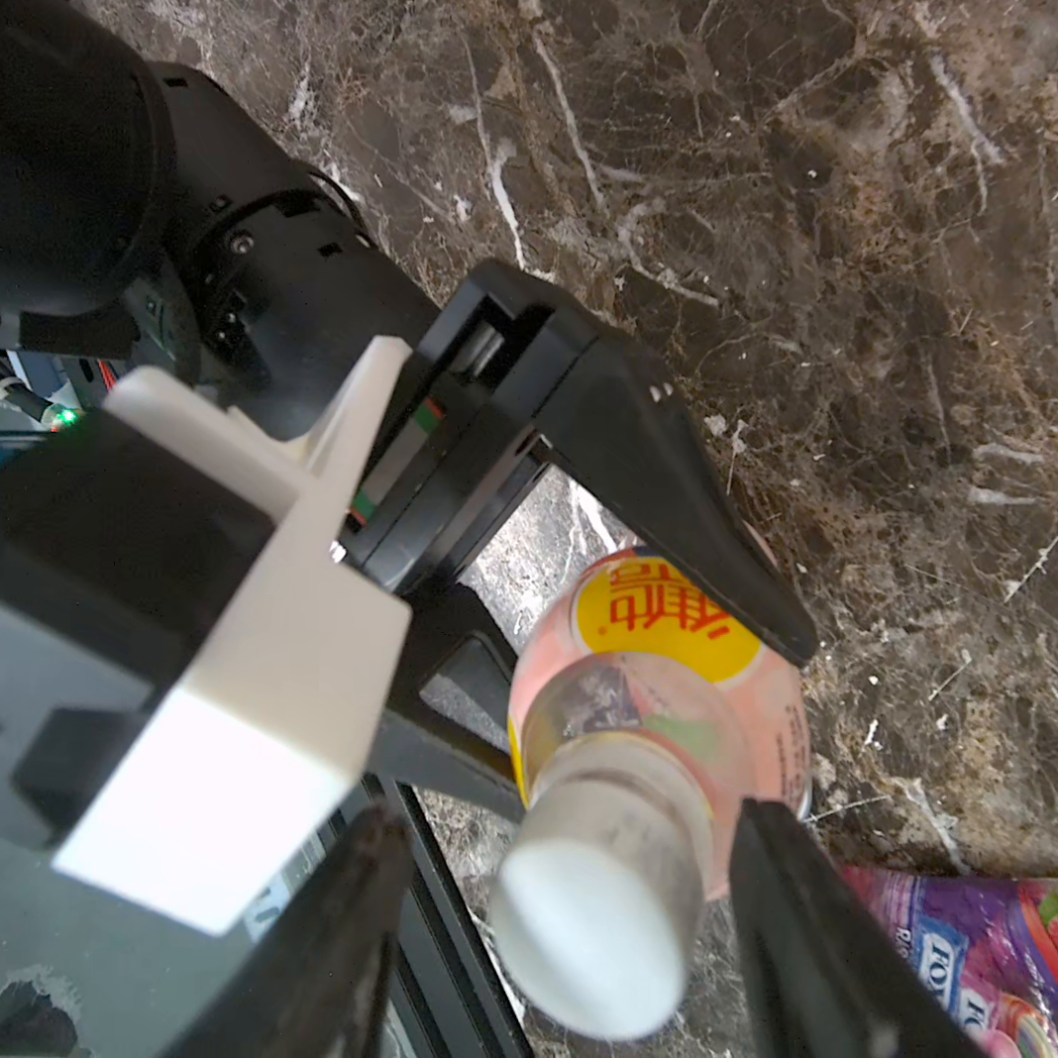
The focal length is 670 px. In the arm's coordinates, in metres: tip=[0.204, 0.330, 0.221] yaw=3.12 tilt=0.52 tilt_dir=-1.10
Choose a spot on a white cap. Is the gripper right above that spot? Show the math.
White cap: pixel (597, 899)
Spot straight below the gripper: (697, 577)
Error right in the image ~ 0.003 m
Error up in the image ~ -0.010 m
Image right, in the arm's axes = (cos(yaw), sin(yaw)) = (cos(3.12), sin(3.12)) = (-1.000, 0.022)
Image up, in the arm's axes = (-sin(yaw), cos(yaw)) = (-0.022, -1.000)
Move = error right * image right + error up * image up = 0.003 * (-1.000, 0.022) + (-0.010) * (-0.022, -1.000) = (-0.003, 0.010) m
Goal = tip + move = (0.204, 0.330) + (-0.003, 0.010) = (0.201, 0.340) m
Distance to move = sqrt((-0.003)**2 + 0.010**2) = 0.010 m
Lined up (within 0.02 m)? 0.010 < 0.02, so yes
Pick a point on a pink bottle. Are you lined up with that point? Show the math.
Pink bottle: pixel (657, 713)
Spot straight below the gripper: (697, 577)
Error right in the image ~ 0.008 m (as if seen from straight overhead; perspective puts the point's pixel left of the landing spot)
Error up in the image ~ 0.007 m (as if seen from straight overhead; perspective puts the point's pixel below the landing spot)
Image right, in the arm's axes = (cos(yaw), sin(yaw)) = (cos(3.12), sin(3.12)) = (-1.000, 0.022)
Image up, in the arm's axes = (-sin(yaw), cos(yaw)) = (-0.022, -1.000)
Move = error right * image right + error up * image up = 0.008 * (-1.000, 0.022) + 0.007 * (-0.022, -1.000) = (-0.008, -0.007) m
Goal = tip + move = (0.204, 0.330) + (-0.008, -0.007) = (0.196, 0.323) m
Distance to move = sqrt((-0.008)**2 + (-0.007)**2) = 0.011 m
Lined up (within 0.02 m)? 0.011 < 0.02, so yes
